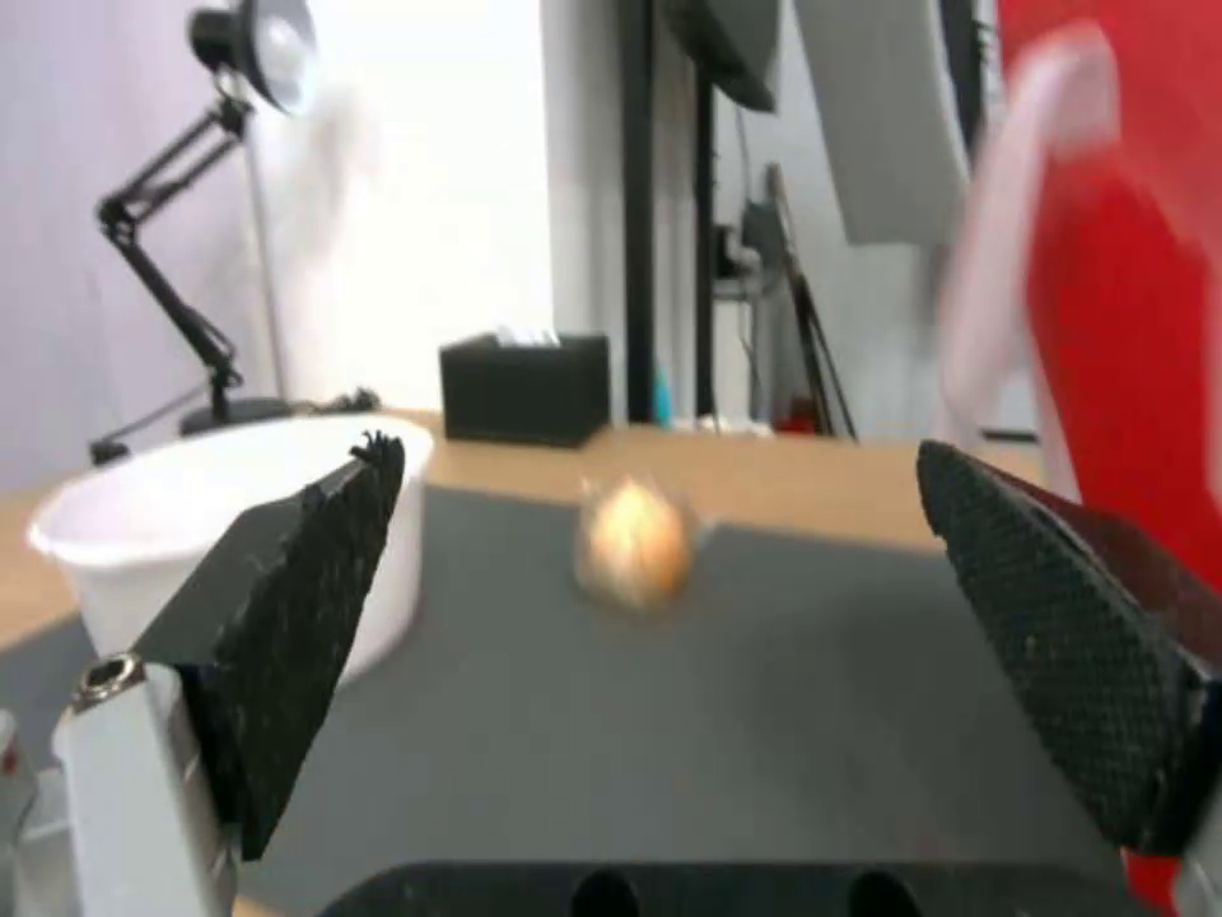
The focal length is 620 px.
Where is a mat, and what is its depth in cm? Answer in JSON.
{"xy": [764, 715], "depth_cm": 36.6}
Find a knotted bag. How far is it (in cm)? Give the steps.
Position in the image: (634, 541)
Edges: (577, 531), (692, 554)
Apparent size = sqrt((692 - 577)**2 + (554 - 531)**2) = 117 px
Actual size ~ 9.0 cm
Depth = focal length * actual size / apparent size = 620 * 9.0 / 117 = 47.7 cm
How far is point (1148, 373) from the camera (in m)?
0.17
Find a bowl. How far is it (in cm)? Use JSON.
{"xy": [204, 508], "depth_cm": 47.5}
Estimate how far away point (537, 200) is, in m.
0.87
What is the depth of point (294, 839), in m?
0.31
